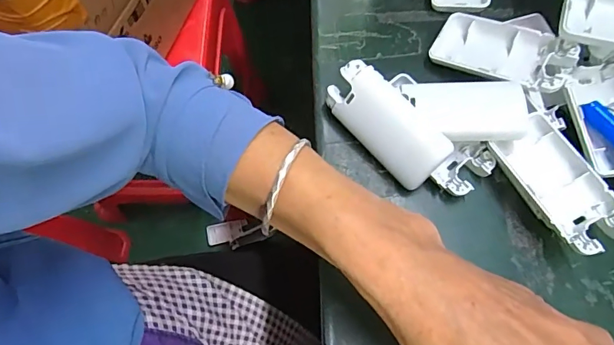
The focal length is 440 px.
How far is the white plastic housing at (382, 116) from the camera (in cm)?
30.6
